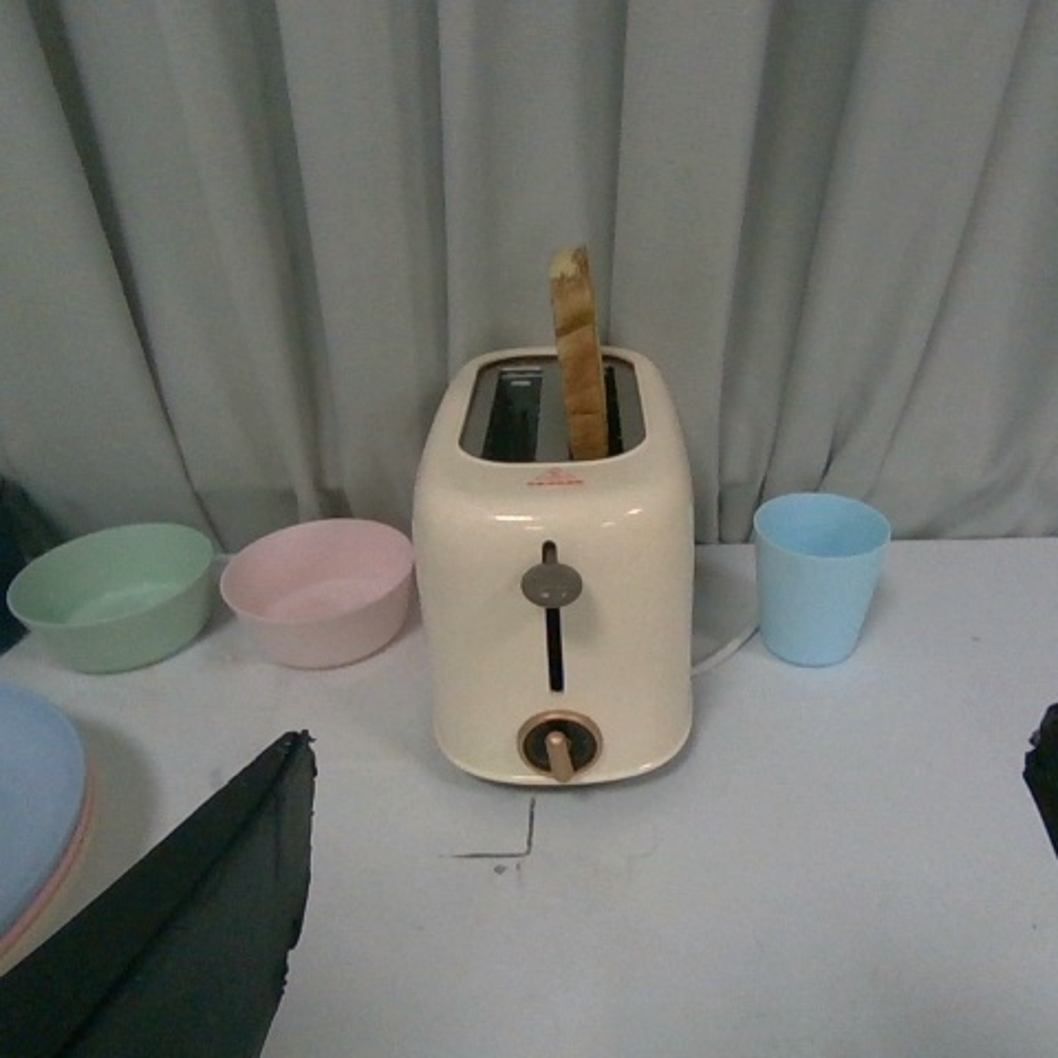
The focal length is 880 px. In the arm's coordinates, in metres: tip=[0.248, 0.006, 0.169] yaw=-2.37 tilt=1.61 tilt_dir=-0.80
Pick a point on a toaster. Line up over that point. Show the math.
Toaster: pixel (552, 556)
Going straight down, the gripper lands: below the picture
Offset right in the picture ≈ -0.017 m
Offset up in the picture ≈ 0.239 m
Picture right, in the arm's axes = (cos(yaw), sin(yaw)) = (cos(-2.37), sin(-2.37)) = (-0.717, -0.697)
Picture up, in the arm's axes = (-sin(yaw), cos(yaw)) = (0.697, -0.717)
Move = offset right × picture right + offset up × picture up = -0.017 × (-0.717, -0.697) + 0.239 × (0.697, -0.717) = (0.179, -0.160) m
New position = tip + move = (0.248, 0.006) + (0.179, -0.160) = (0.427, -0.154) m
Distance to move = √(0.179² + (-0.160)²) = 0.240 m
Lined up already (within 0.02 m)? 0.240 ≥ 0.02, so no
